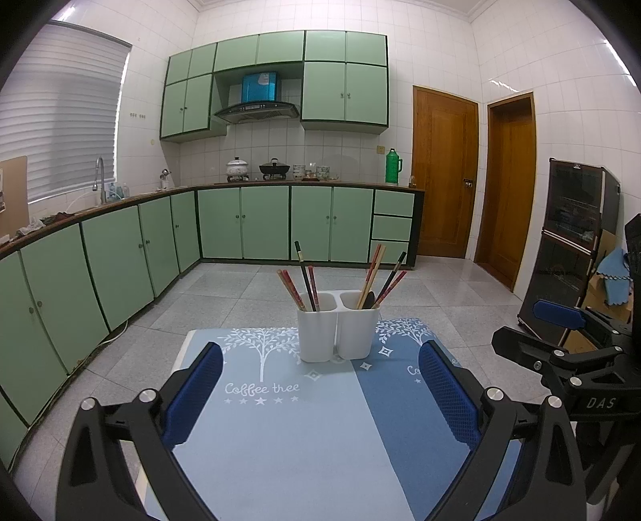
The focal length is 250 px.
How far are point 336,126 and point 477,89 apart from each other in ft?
6.52

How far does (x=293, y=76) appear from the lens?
198.2 cm

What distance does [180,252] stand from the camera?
1.90 m

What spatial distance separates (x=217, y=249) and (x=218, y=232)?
17.9cm

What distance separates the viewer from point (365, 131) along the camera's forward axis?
7.195 feet

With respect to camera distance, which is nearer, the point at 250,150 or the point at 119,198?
the point at 119,198

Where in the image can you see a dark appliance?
(569, 249)

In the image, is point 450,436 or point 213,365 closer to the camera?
point 213,365

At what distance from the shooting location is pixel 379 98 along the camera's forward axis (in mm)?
1756

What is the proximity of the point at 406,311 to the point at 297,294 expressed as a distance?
1403 mm

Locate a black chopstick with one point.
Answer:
[305, 275]

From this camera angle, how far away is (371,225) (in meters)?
2.14

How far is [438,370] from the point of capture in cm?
9.2

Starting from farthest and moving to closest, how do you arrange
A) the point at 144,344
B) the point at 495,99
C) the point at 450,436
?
the point at 495,99, the point at 144,344, the point at 450,436

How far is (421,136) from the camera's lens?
225.8 cm

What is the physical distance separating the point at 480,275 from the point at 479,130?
5.782 ft

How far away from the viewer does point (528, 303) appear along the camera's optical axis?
124.4 centimetres

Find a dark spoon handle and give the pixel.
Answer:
(369, 299)

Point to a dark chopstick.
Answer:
[391,277]

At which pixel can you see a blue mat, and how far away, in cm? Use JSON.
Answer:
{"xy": [289, 433], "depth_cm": 30.6}

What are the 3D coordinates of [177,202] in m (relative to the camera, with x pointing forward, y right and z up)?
(1.774, -1.213, 0.596)

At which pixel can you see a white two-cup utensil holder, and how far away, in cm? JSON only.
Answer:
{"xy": [337, 331], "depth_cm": 44.3}

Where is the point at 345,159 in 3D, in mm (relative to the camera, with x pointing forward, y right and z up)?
(2418, 267, 1200)
